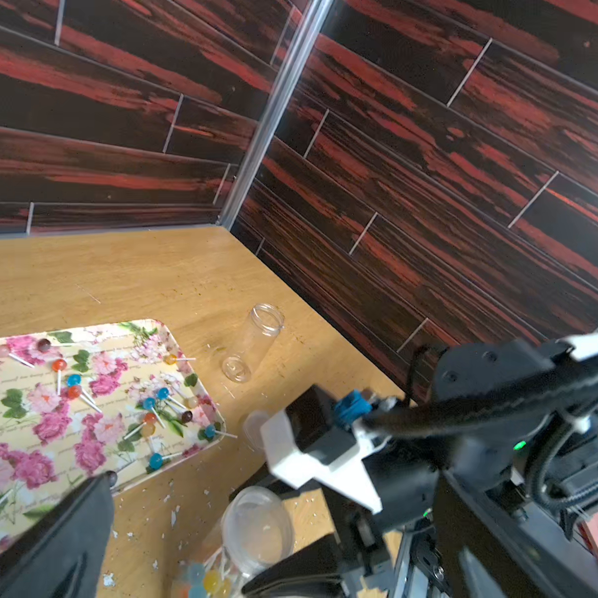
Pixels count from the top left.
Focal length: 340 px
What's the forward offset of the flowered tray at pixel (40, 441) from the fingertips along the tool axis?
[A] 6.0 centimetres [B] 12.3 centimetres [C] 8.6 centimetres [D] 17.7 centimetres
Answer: [D]
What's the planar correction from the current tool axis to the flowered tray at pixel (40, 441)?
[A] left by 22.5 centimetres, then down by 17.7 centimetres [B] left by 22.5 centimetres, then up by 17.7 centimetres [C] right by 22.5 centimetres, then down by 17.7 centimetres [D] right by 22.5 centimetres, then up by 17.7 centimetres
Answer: [A]
